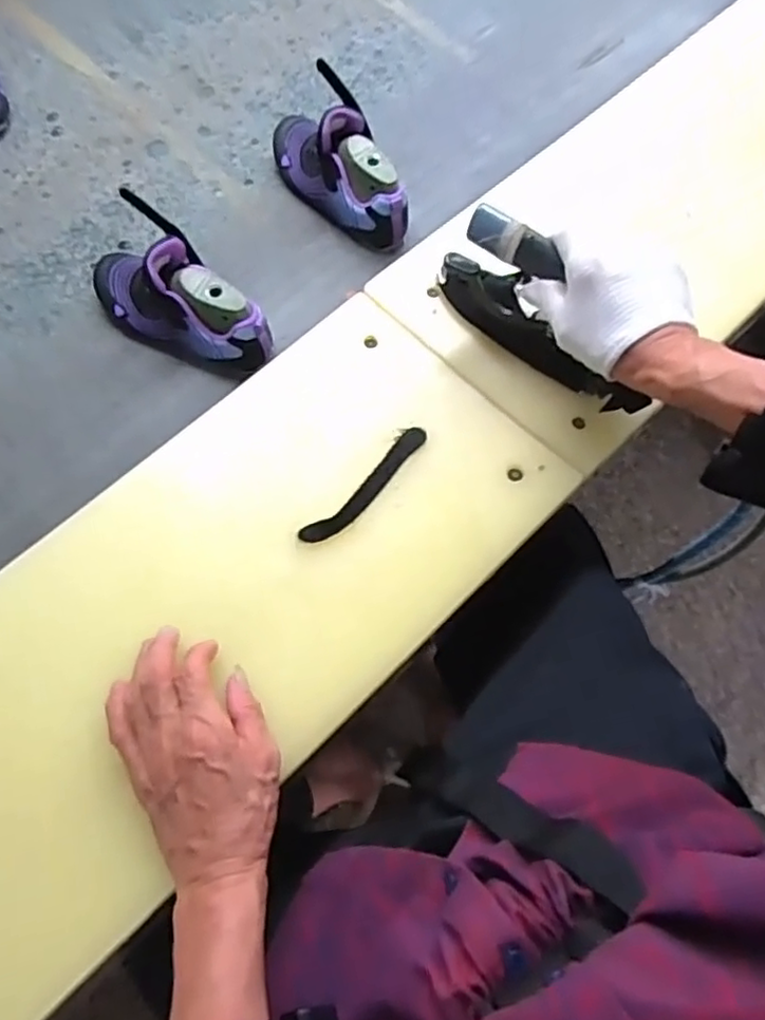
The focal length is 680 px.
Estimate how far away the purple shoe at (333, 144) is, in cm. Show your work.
Opposite edges: (319, 59), (395, 252)
Physical span across the line of sight ~ 21.9 cm
Span in the image = sqrt((395 - 319)**2 + (252 - 59)**2) = 207 px
Depth = focal length * physical span / span in the image = 680 * 21.9 / 207 = 71.9 cm
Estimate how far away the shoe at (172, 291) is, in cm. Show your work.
Opposite edges: (119, 193), (273, 345)
Physical span across the line of sight ~ 20.4 cm
Span in the image = sqrt((273 - 119)**2 + (345 - 193)**2) = 216 px
Depth = focal length * physical span / span in the image = 680 * 20.4 / 216 = 64.2 cm
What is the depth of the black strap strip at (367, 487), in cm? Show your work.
Opposite edges: (308, 544), (425, 431)
Physical span across the line of sight ~ 13.3 cm
Span in the image = sqrt((425 - 308)**2 + (544 - 431)**2) = 163 px
Depth = focal length * physical span / span in the image = 680 * 13.3 / 163 = 55.5 cm
